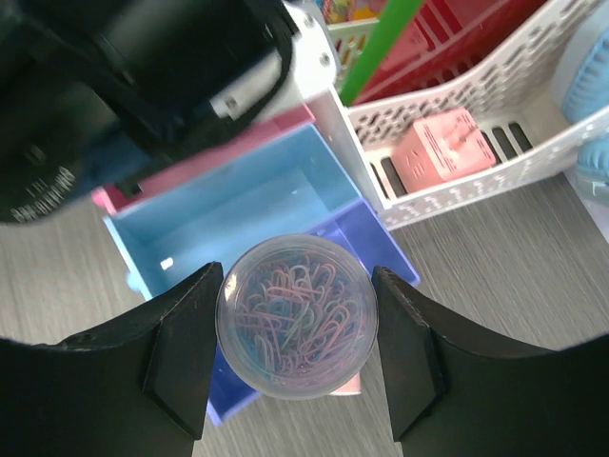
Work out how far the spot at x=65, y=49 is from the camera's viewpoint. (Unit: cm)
8.9 cm.
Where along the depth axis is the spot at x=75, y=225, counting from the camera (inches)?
12.4 in.
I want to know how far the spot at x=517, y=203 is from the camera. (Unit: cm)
38.9 cm.
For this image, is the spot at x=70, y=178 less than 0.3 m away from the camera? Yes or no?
Yes.
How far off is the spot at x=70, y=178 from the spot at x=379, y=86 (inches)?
10.1 in.
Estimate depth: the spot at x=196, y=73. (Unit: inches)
4.3 in.
